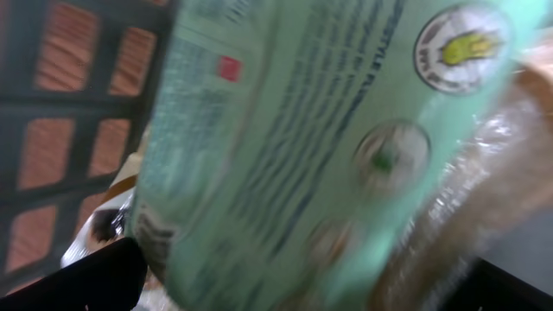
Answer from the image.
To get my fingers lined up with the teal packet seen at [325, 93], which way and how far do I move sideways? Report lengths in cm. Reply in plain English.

1.2 centimeters to the right.

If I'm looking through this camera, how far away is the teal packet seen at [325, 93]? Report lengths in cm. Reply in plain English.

That's 6.3 centimeters.

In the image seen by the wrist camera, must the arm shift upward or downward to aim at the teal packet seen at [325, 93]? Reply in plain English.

Direction: up.

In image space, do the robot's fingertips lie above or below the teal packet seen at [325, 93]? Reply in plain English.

In the picture, the robot's fingertips are below the teal packet seen at [325, 93].

